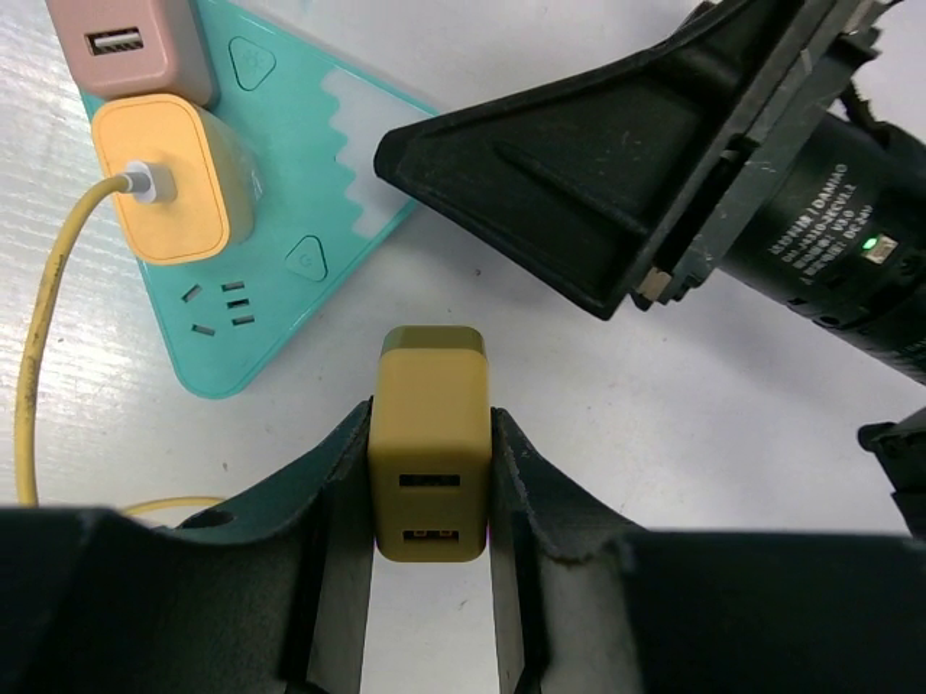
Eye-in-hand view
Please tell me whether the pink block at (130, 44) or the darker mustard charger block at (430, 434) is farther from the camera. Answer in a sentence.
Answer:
Of the pink block at (130, 44) and the darker mustard charger block at (430, 434), the more remote from the camera is the pink block.
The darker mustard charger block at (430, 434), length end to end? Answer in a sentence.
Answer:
At its longest, the darker mustard charger block at (430, 434) measures roughly 5.6 cm.
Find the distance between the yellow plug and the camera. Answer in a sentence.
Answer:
The yellow plug sits 14.7 cm from the camera.
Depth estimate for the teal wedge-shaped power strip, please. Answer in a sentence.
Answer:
The distance from the camera to the teal wedge-shaped power strip is 19.7 cm.
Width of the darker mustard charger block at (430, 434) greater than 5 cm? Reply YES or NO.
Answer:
NO.
